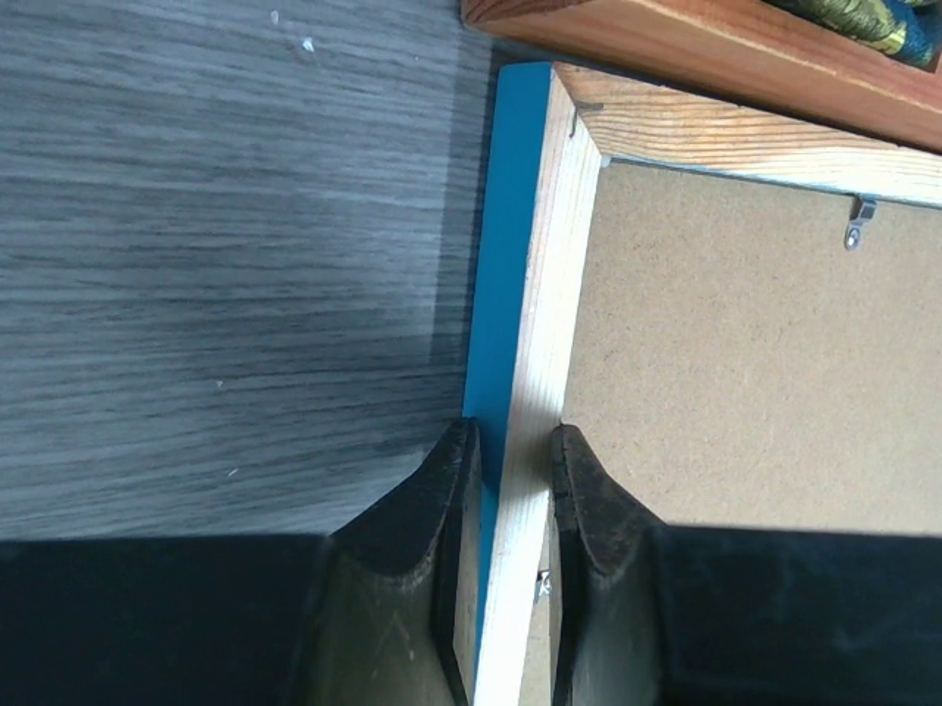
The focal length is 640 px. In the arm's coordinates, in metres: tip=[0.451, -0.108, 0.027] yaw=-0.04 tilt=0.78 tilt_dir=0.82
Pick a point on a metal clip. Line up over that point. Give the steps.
Metal clip: at (866, 205)
Going straight down, the gripper lands at: (509, 433)
Gap right in the image ≈ 0.127 m
Gap up in the image ≈ 0.048 m
Image right, in the arm's axes = (cos(yaw), sin(yaw)) = (cos(-0.04), sin(-0.04)) = (0.999, -0.040)
Image up, in the arm's axes = (-sin(yaw), cos(yaw)) = (0.040, 0.999)
Move = gap right · image right + gap up · image up = 0.127 · (0.999, -0.040) + 0.048 · (0.040, 0.999) = (0.129, 0.043) m
Target = tip + move = (0.451, -0.108) + (0.129, 0.043) = (0.580, -0.065) m
Length of the move = √(0.129² + 0.043²) = 0.136 m
Lined up to begin with (within 0.02 m)? 0.136 ≥ 0.02, so no
